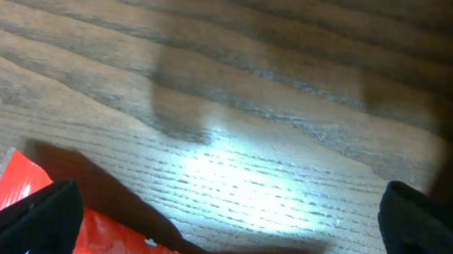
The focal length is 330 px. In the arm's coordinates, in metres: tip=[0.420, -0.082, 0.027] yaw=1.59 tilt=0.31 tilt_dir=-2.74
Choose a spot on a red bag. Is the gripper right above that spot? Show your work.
Red bag: pixel (110, 243)
Going straight down, the gripper lands at: (236, 151)
Offset right in the image: about -0.048 m
Offset up in the image: about -0.036 m
Image right, in the arm's axes = (cos(yaw), sin(yaw)) = (cos(1.59), sin(1.59)) = (-0.019, 1.000)
Image up, in the arm's axes = (-sin(yaw), cos(yaw)) = (-1.000, -0.019)
Move = offset right * image right + offset up * image up = -0.048 * (-0.019, 1.000) + (-0.036) * (-1.000, -0.019) = (0.037, -0.047) m
Goal = tip + move = (0.420, -0.082) + (0.037, -0.047) = (0.457, -0.129) m
Distance to move = sqrt(0.037^2 + (-0.047)^2) = 0.060 m
Lined up (within 0.02 m)? 0.060 >= 0.02, so no
